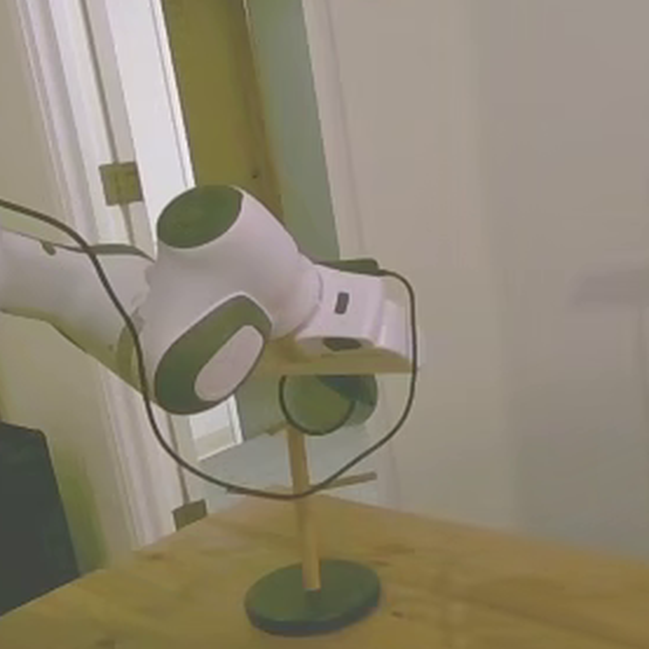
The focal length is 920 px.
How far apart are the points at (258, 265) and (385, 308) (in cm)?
14.6
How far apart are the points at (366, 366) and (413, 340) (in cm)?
5.7
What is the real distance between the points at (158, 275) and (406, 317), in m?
0.232
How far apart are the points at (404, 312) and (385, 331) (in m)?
0.031
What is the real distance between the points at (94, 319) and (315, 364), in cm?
22.1
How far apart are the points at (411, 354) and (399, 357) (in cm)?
1.5
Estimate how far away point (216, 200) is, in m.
0.697
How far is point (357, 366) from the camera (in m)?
0.871
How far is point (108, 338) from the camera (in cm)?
72.5
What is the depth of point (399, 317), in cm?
82.4
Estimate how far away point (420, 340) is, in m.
0.854
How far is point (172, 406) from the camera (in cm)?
71.4
